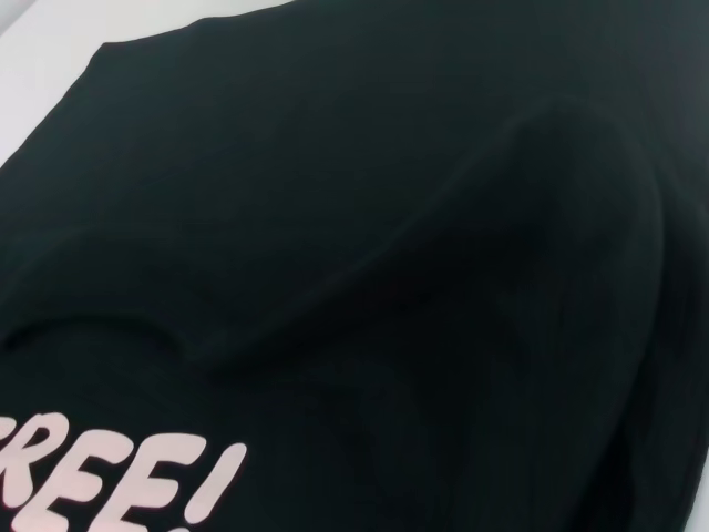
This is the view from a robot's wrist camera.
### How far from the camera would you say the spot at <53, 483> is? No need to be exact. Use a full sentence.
The spot at <53, 483> appears at a camera distance of 30 cm.

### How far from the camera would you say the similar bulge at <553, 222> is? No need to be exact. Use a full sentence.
The similar bulge at <553, 222> appears at a camera distance of 29 cm.

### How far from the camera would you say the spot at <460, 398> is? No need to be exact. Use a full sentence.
The spot at <460, 398> appears at a camera distance of 26 cm.

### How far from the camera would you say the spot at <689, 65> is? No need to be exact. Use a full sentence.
The spot at <689, 65> appears at a camera distance of 34 cm.

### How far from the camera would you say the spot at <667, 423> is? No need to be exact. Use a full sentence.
The spot at <667, 423> appears at a camera distance of 22 cm.

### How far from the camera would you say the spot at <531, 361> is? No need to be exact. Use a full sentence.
The spot at <531, 361> appears at a camera distance of 25 cm.

